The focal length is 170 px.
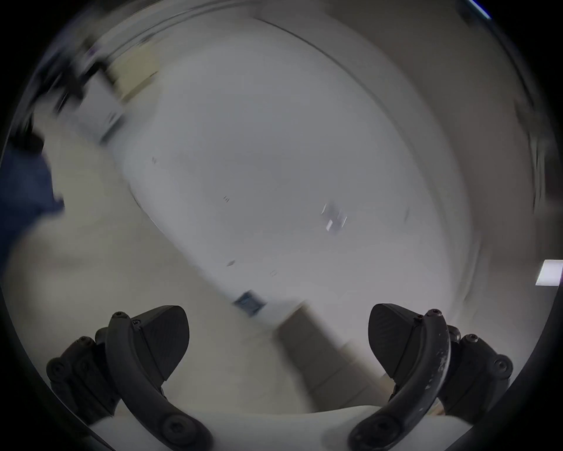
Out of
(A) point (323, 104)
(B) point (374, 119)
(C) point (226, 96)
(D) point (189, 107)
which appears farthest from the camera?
(B) point (374, 119)

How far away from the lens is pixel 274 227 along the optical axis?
1.192m

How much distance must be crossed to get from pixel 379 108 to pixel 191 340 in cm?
260.3

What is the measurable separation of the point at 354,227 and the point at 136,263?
4.934 ft

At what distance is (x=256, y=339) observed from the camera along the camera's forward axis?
730 mm

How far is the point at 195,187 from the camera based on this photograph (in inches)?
41.04

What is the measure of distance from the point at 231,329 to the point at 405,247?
194.9 cm

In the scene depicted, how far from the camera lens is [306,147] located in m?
1.258

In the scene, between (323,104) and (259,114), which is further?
(323,104)

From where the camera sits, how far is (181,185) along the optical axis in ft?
3.326

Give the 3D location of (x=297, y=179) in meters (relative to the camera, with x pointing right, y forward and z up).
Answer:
(0.122, 1.241, 0.357)

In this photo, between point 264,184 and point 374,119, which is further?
point 374,119

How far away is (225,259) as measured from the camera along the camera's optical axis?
109.3 cm

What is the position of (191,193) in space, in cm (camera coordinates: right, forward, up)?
(-62.5, 103.4, 22.4)

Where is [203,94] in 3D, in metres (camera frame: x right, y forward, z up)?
(-0.669, 1.034, 1.125)

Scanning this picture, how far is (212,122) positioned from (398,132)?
210.1 centimetres

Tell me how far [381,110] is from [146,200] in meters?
2.631

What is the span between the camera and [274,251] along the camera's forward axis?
1192 millimetres

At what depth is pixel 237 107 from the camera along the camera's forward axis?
111.2cm

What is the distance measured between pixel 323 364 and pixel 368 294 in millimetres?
1094

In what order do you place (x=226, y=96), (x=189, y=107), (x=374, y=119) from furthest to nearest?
(x=374, y=119) → (x=226, y=96) → (x=189, y=107)

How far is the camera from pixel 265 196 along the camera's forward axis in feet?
3.862

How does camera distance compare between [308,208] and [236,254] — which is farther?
[308,208]
